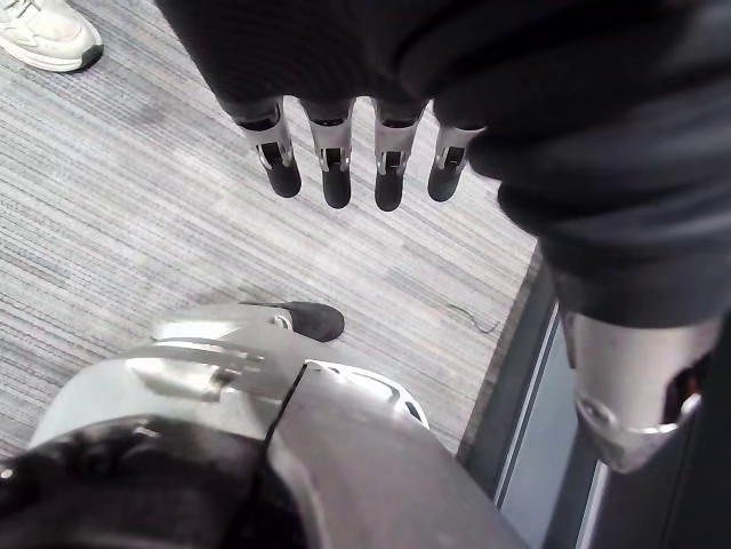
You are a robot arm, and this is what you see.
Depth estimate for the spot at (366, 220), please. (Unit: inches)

24

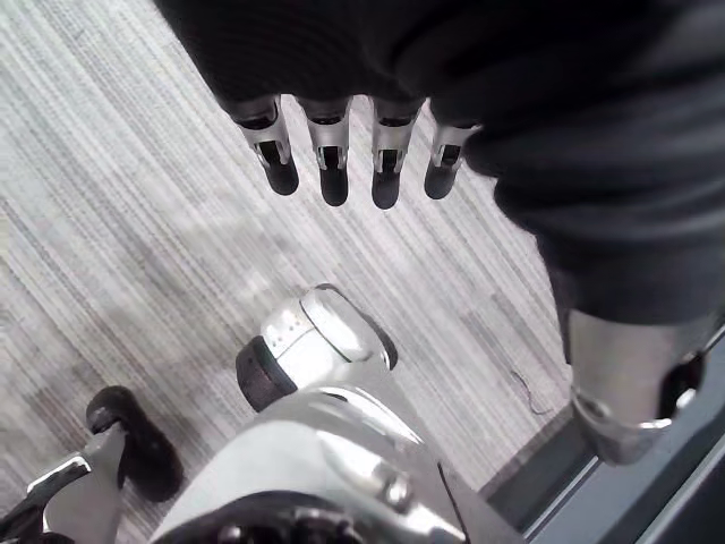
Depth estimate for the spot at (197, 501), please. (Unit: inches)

4

